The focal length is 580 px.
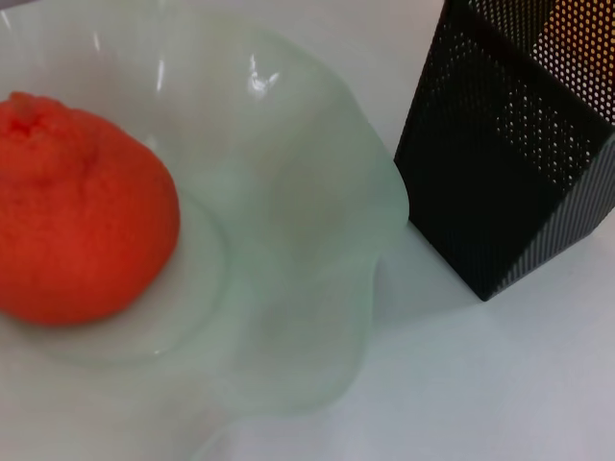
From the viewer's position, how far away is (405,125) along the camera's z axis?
0.805 ft

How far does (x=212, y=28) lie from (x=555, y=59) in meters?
0.15

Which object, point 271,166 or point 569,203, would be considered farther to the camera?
point 271,166

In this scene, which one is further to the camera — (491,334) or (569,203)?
(491,334)

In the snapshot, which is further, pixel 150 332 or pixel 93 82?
pixel 93 82

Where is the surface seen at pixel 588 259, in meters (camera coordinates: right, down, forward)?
(0.135, 0.013, 0.277)

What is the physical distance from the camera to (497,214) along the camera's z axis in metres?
0.22

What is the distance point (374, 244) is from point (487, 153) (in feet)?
0.17

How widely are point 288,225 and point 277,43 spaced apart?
82 millimetres

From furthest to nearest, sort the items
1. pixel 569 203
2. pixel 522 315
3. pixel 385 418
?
1. pixel 522 315
2. pixel 385 418
3. pixel 569 203

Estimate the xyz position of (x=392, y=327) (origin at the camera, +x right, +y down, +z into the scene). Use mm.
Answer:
(39, 40, 248)

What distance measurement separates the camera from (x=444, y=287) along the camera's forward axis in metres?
0.26

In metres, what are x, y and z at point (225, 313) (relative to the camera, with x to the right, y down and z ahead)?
(-0.031, 0.033, 0.242)

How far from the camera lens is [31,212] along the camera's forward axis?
196 millimetres

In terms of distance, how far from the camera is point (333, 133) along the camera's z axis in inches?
9.69

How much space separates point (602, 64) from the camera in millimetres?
232

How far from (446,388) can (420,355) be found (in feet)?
0.05

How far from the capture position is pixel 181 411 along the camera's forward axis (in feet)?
0.70

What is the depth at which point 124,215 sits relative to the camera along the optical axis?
0.21m

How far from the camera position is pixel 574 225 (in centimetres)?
23.7

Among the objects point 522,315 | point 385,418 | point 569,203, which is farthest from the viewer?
point 522,315

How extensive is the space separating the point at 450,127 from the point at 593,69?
0.219 feet

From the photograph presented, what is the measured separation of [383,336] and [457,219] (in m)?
0.06
